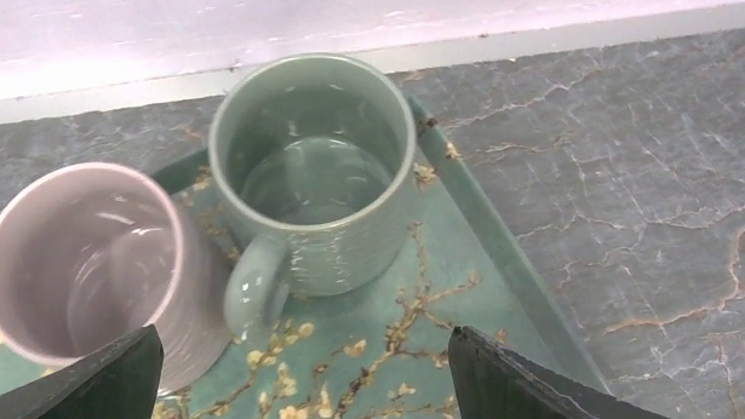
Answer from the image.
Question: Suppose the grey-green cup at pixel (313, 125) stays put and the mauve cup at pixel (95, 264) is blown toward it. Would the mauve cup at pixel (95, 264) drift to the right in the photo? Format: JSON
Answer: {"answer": "yes"}

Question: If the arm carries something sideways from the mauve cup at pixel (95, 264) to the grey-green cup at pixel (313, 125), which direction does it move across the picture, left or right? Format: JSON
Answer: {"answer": "right"}

